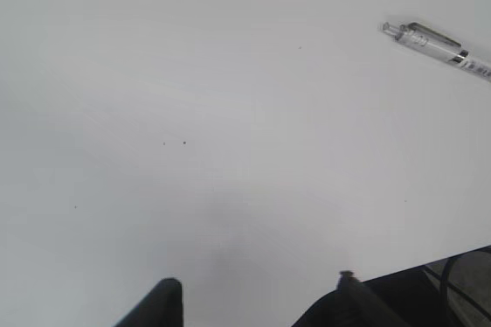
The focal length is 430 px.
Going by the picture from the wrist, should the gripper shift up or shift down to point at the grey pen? up
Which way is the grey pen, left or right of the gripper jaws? right
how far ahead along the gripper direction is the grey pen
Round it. approx. 0.21 m
